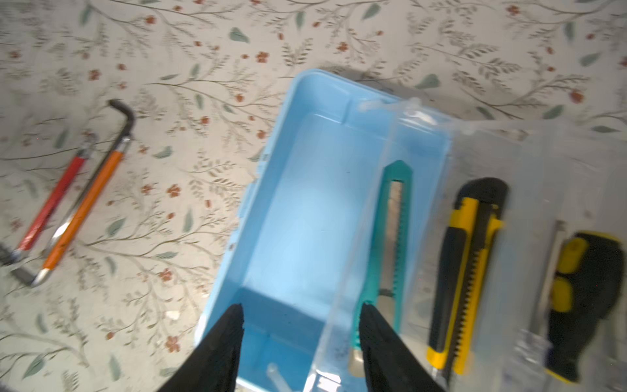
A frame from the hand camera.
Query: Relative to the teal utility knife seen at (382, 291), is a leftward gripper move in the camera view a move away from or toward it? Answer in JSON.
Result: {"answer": "away from"}
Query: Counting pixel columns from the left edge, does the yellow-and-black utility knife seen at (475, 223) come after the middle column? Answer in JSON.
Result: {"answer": "yes"}
